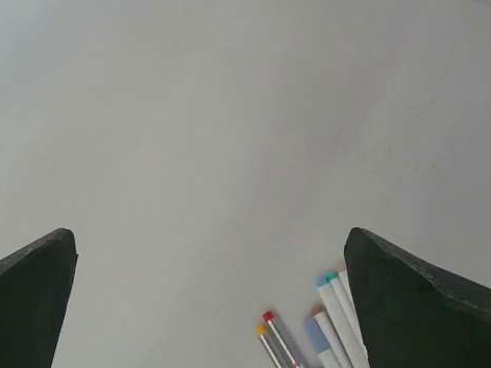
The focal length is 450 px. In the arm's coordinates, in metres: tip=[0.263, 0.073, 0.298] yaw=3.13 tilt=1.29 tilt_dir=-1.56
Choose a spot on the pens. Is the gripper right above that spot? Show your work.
Pens: pixel (327, 358)
Going straight down, the gripper lands at: (233, 324)
Offset right in the image: about 0.083 m
Offset up in the image: about -0.031 m
Image right, in the arm's axes = (cos(yaw), sin(yaw)) = (cos(3.13), sin(3.13)) = (-1.000, 0.012)
Image up, in the arm's axes = (-sin(yaw), cos(yaw)) = (-0.012, -1.000)
Move = offset right * image right + offset up * image up = 0.083 * (-1.000, 0.012) + (-0.031) * (-0.012, -1.000) = (-0.083, 0.032) m
New position = tip + move = (0.263, 0.073) + (-0.083, 0.032) = (0.180, 0.105) m
Distance to move = sqrt((-0.083)^2 + 0.032^2) = 0.089 m
Lined up (within 0.02 m)? 0.089 >= 0.02, so no
